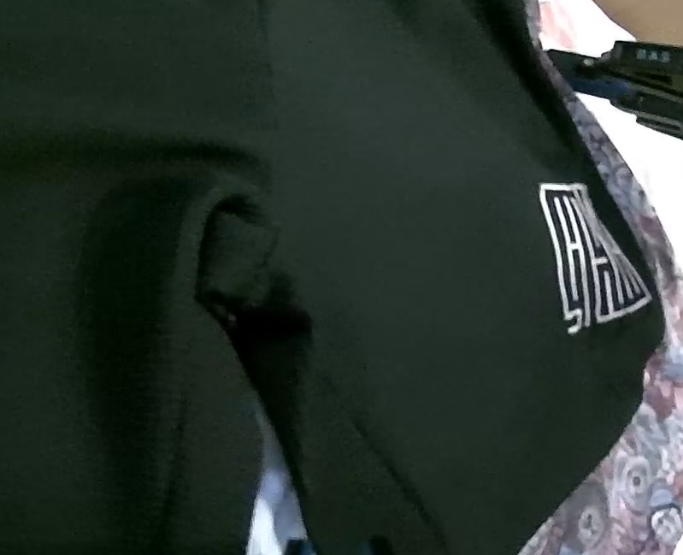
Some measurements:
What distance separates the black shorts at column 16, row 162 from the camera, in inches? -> ~5.7 in
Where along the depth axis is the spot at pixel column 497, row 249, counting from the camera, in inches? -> ~10.5 in
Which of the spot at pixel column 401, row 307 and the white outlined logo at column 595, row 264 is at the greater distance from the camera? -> The white outlined logo at column 595, row 264
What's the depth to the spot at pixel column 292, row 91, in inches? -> ~8.7 in
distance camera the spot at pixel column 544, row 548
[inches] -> ~8.9 in
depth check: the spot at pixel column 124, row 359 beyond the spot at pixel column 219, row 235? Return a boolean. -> False
